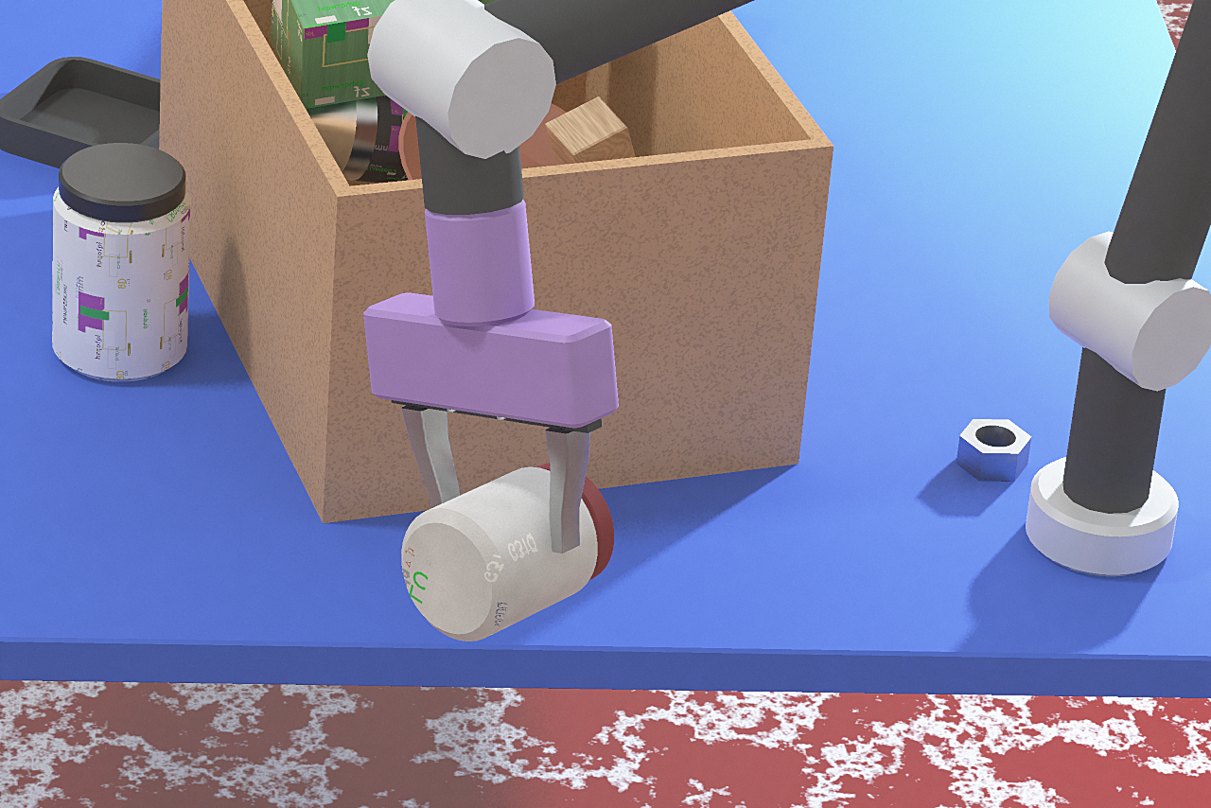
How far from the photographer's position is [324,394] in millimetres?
2601

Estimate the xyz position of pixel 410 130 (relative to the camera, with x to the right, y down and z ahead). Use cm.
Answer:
(-12.0, -16.9, 277.1)

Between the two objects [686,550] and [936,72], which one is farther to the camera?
[936,72]

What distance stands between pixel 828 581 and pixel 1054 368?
0.300 meters

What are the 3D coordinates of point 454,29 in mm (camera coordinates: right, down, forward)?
(-76, -189, 2268)

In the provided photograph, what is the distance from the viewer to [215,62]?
276.5 centimetres

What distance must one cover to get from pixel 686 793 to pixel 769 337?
0.960m

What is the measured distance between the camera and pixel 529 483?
2364 millimetres

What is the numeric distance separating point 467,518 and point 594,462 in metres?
0.367

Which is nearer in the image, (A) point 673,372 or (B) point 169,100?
(A) point 673,372

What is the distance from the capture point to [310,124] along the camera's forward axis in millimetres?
2595

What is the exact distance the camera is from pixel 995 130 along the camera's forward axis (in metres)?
3.118

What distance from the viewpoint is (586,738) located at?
3.623 meters

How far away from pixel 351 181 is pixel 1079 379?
58.7 centimetres

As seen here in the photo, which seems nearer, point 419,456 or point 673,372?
point 419,456

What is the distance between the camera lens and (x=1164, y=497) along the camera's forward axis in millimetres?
2665

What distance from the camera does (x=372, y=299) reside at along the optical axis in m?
2.569
